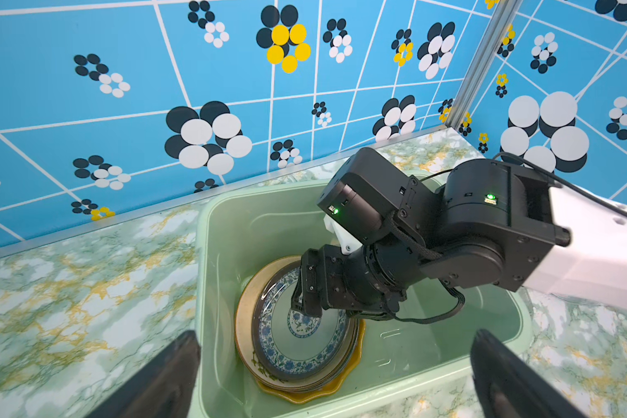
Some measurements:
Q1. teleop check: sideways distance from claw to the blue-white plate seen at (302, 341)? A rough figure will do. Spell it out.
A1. left by four centimetres

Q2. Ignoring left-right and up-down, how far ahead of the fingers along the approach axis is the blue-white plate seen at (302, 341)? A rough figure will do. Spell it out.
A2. twenty-one centimetres

